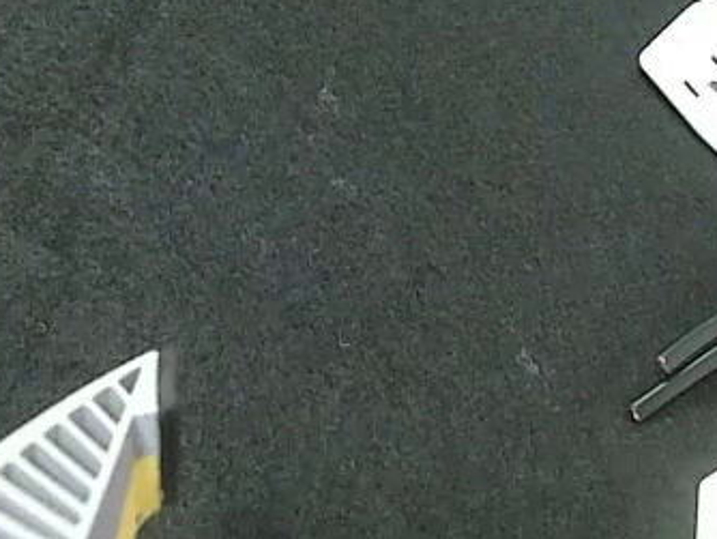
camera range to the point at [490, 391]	9.3 inches.
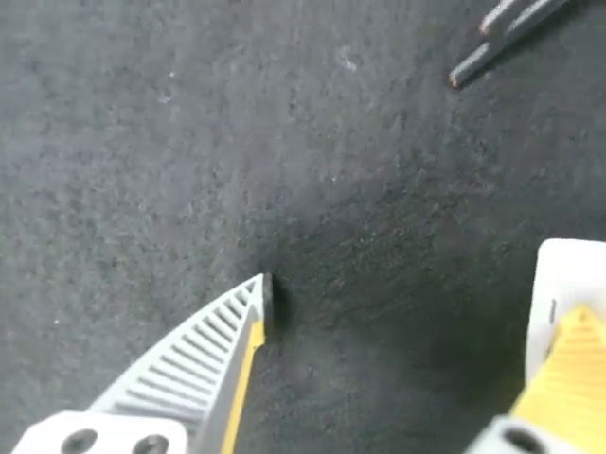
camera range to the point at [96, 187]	4.5 inches.
